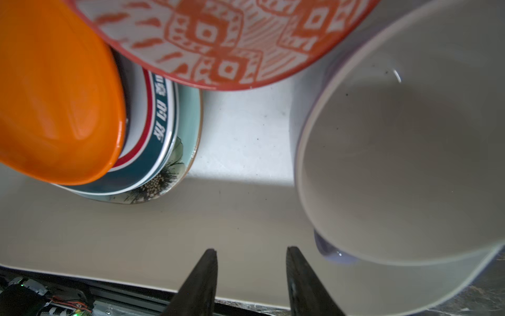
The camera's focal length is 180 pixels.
[INFO] alignment offset from the gripper's centerline to the bowl at column 216, row 45 (millimetres; count right and down as positive): [-14, -93]
[INFO] the bowl at column 216, row 45 forward distance from tips along the gripper's pointing direction (millimetres): 29
